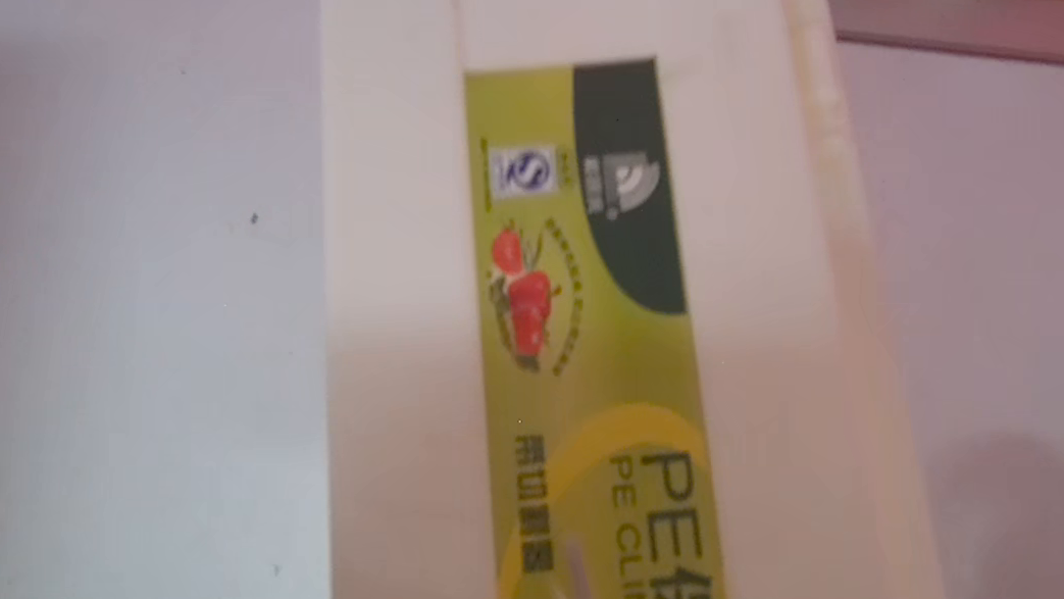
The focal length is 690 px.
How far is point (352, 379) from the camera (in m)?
0.09
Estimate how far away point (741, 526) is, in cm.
9.1
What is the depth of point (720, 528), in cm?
9.1
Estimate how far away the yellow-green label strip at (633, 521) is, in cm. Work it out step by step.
Real size ≈ 2.8 cm
Edges: (500, 536), (715, 512)
Size in pixels = sqrt((715 - 500)^2 + (536 - 512)^2) = 216 px
Depth = focal length * real size / size in pixels = 690 * 2.8 / 216 = 8.9 cm
